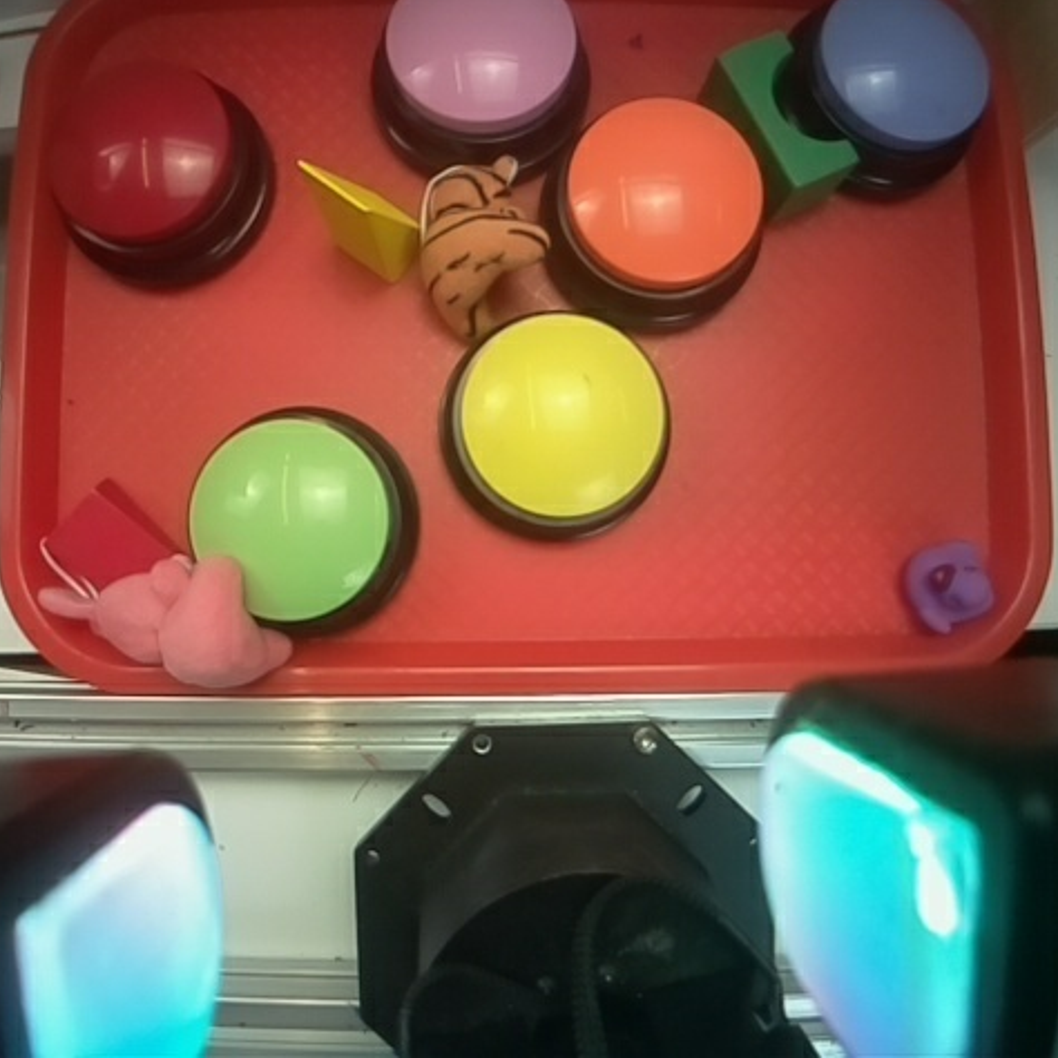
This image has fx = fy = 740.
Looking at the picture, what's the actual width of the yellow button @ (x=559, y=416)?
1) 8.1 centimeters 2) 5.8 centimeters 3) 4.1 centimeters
1

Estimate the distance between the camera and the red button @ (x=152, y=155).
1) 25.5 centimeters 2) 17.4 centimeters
1

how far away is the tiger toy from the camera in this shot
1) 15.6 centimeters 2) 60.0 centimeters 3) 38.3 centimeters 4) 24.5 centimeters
4

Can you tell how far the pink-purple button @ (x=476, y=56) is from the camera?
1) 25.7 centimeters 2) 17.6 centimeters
1

